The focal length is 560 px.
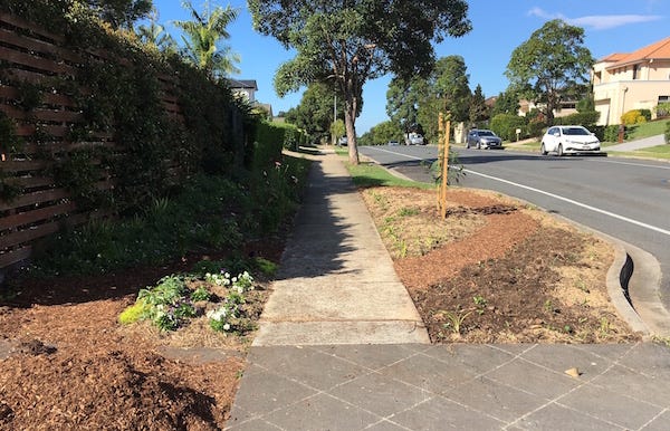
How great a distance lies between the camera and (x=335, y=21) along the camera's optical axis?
698 inches

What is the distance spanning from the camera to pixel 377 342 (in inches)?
164

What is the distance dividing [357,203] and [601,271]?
6255 mm

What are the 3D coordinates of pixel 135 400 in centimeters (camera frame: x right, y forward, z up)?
(-104, 294, -97)

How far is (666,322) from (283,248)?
4421 millimetres

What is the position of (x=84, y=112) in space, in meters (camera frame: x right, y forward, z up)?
(-2.81, 6.30, 1.16)

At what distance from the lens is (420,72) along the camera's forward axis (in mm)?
21953

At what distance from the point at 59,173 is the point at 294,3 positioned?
15.8 metres

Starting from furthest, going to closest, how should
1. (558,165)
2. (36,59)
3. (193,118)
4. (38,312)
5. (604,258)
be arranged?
1. (558,165)
2. (193,118)
3. (604,258)
4. (36,59)
5. (38,312)

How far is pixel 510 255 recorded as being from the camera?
6547 millimetres

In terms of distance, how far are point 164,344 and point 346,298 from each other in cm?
179

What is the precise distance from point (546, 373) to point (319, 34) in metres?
16.1

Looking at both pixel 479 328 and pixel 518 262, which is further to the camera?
pixel 518 262

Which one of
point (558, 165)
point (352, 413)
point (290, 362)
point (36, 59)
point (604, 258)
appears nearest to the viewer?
point (352, 413)

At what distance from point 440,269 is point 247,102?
36.9 ft

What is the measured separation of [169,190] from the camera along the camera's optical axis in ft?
27.3

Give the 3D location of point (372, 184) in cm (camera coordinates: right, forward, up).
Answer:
(96, 1447, 79)

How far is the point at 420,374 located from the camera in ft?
12.0

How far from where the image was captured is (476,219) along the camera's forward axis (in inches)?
342

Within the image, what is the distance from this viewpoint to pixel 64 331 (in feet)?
13.5

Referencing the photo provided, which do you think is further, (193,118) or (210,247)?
(193,118)

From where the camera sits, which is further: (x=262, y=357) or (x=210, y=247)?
(x=210, y=247)

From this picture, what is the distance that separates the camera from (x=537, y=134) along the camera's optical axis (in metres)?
53.0
